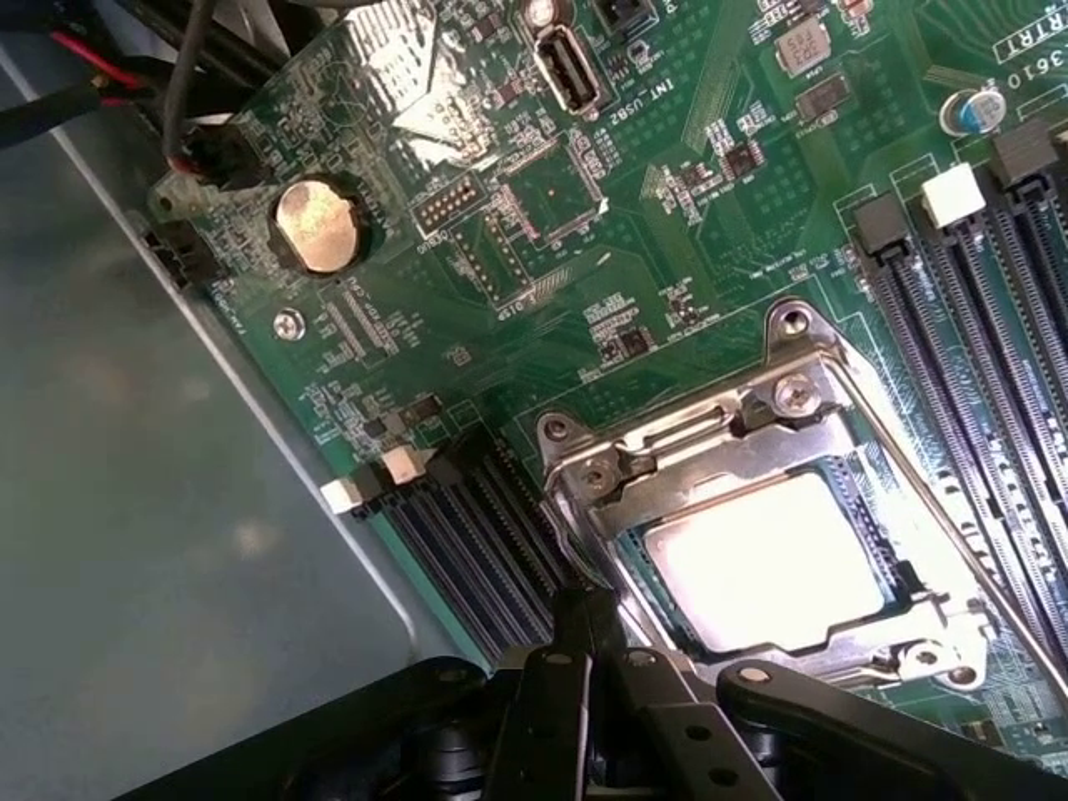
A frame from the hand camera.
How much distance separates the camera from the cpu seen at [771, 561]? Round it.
Approx. 0.15 meters
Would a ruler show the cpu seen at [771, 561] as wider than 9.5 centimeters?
No
